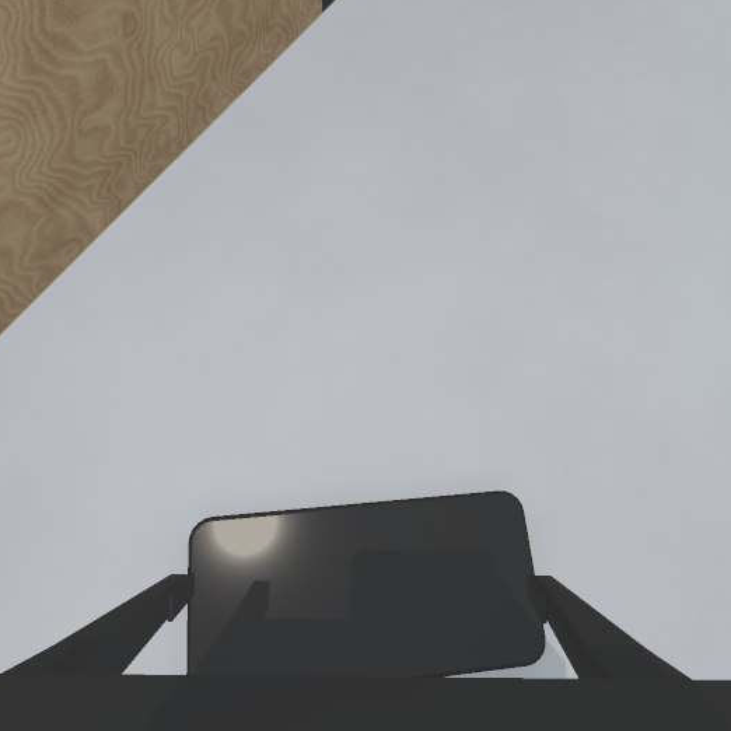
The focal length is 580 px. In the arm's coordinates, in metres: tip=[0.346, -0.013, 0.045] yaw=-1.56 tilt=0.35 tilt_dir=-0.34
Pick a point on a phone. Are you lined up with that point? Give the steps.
Phone: at (364, 590)
Spot straight below the gripper: (345, 572)
Gap right in the image ~ 0.009 m
Gap up in the image ~ -0.007 m
Image right, in the arm's axes = (cos(yaw), sin(yaw)) = (cos(-1.56), sin(-1.56)) = (0.011, -1.000)
Image up, in the arm's axes = (-sin(yaw), cos(yaw)) = (1.000, 0.011)
Move = gap right * image right + gap up * image up = 0.009 * (0.011, -1.000) + (-0.007) * (1.000, 0.011) = (-0.007, -0.009) m
Target = tip + move = (0.346, -0.013) + (-0.007, -0.009) = (0.339, -0.022) m
Length of the move = sqrt((-0.007)**2 + (-0.009)**2) = 0.011 m
Lined up (within 0.02 m)? 0.011 < 0.02, so yes
